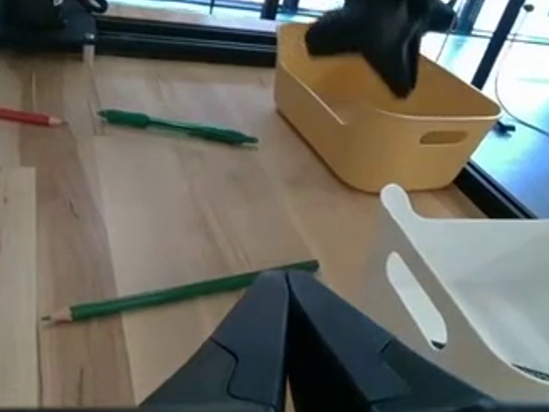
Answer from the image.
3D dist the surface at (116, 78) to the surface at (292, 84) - 17.5 cm
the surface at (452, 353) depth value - 24.5 cm
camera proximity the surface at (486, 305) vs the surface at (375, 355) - the surface at (375, 355)
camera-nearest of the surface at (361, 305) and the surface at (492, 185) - the surface at (361, 305)
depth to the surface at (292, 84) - 50.2 cm
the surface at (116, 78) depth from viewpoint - 52.7 cm
